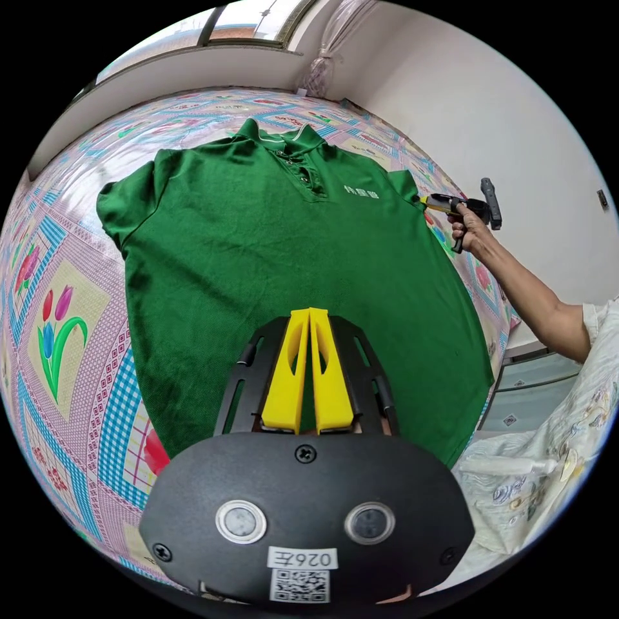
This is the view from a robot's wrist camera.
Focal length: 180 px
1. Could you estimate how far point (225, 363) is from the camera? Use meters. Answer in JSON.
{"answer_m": 0.175}
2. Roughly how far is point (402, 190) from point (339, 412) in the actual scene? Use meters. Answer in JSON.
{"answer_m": 0.620}
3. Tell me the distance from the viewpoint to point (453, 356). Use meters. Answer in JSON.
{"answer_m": 0.303}
